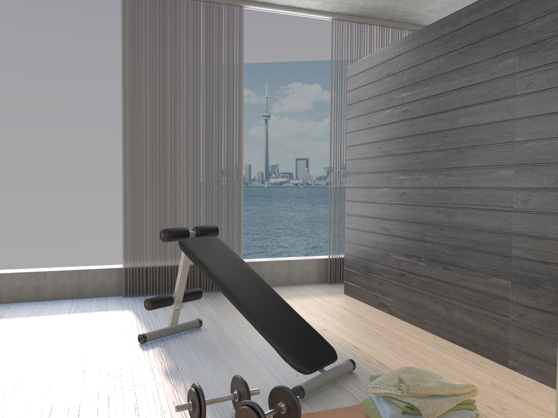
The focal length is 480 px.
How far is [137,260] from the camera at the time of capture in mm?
4369

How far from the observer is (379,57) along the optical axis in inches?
156

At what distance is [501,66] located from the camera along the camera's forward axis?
9.02 ft

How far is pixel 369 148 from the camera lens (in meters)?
4.12

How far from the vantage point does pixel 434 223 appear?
332 cm

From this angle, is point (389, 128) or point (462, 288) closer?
point (462, 288)

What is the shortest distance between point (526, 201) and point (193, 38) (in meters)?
3.22

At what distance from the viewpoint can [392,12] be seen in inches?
190

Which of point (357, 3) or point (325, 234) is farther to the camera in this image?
point (325, 234)

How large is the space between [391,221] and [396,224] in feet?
0.24

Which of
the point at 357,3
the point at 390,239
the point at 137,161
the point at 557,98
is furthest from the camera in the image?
the point at 357,3

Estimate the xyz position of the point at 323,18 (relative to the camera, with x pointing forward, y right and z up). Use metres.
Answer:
(4.92, 0.46, 1.95)

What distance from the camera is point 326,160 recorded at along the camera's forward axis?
110 feet

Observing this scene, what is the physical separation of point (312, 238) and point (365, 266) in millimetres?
29895

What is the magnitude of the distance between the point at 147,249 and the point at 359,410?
9.17 ft

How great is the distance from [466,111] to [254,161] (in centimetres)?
3176

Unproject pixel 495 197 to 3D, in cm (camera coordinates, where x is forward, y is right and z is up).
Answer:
(279, 125, 7)

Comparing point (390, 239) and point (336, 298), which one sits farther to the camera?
point (336, 298)

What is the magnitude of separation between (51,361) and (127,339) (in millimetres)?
510

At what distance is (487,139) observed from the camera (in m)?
2.85

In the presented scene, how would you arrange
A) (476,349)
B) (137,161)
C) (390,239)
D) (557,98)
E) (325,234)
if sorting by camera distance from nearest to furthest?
1. (557,98)
2. (476,349)
3. (390,239)
4. (137,161)
5. (325,234)

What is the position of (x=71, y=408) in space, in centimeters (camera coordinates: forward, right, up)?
(218, -94, -90)

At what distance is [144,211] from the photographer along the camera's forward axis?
437cm
